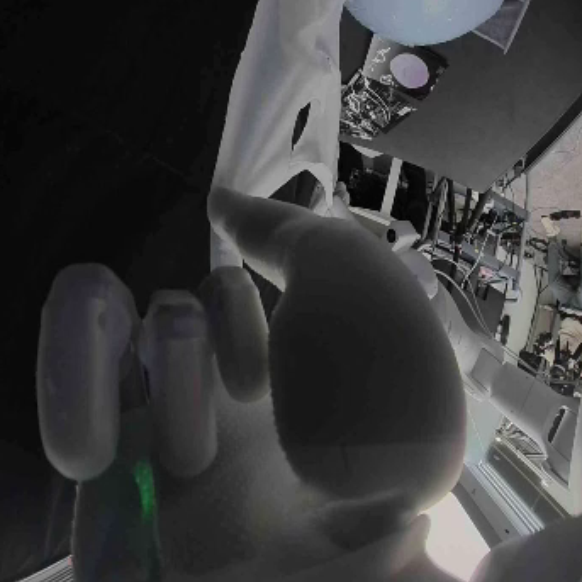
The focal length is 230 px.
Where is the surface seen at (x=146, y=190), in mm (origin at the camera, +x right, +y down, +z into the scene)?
(-366, -202, 484)

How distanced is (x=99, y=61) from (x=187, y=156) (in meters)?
0.329

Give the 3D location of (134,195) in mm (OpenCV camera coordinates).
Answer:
(-382, -184, 456)

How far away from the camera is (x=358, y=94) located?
1.558ft

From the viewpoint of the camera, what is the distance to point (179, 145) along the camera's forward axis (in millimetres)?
528

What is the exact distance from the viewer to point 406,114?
18.40 inches

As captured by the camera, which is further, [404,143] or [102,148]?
[404,143]

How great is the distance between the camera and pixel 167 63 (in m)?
0.391

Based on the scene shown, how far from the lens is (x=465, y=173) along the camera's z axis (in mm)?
545

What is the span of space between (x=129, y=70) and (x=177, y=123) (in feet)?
0.593

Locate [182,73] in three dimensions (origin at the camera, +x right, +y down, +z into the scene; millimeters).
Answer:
(-276, -454, 442)

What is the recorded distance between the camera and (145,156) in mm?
446

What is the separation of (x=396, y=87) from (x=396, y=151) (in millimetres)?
246

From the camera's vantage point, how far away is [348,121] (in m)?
0.589

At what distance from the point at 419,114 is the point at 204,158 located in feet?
2.046

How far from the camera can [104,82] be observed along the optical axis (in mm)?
283

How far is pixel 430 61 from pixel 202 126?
1.989 feet

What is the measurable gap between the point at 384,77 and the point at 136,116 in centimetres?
57.0

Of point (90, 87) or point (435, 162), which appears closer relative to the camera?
point (90, 87)

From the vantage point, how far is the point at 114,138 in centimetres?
35.6
